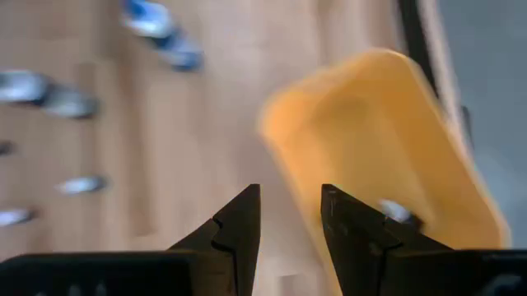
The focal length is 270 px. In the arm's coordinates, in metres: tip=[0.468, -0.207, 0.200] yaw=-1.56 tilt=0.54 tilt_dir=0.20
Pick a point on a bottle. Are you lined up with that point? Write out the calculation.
Bottle: at (146, 19)
Going straight down, the gripper lands at: (296, 193)
Gap right in the image ≈ -0.129 m
Gap up in the image ≈ 0.153 m
Image right, in the arm's axes = (cos(yaw), sin(yaw)) = (cos(-1.56), sin(-1.56)) = (0.011, -1.000)
Image up, in the arm's axes = (-sin(yaw), cos(yaw)) = (1.000, 0.011)
Move = gap right × image right + gap up × image up = -0.129 × (0.011, -1.000) + 0.153 × (1.000, 0.011) = (0.152, 0.131) m
Goal = tip + move = (0.468, -0.207) + (0.152, 0.131) = (0.620, -0.076) m
Distance to move = √(0.152² + 0.131²) = 0.201 m
Lined up (within 0.02 m)? 0.201 ≥ 0.02, so no
